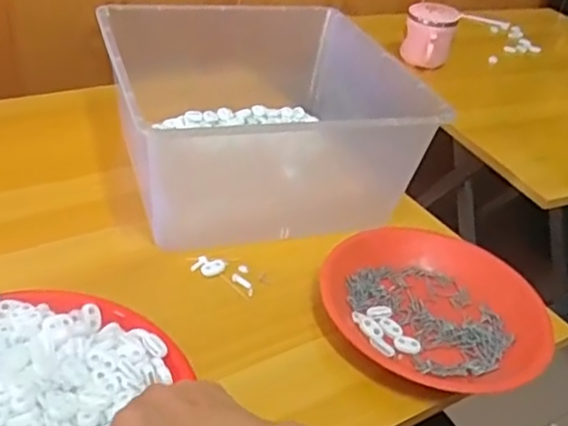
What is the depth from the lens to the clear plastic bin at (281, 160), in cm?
69.5
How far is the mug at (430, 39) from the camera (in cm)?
102.5
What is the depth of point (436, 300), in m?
0.564
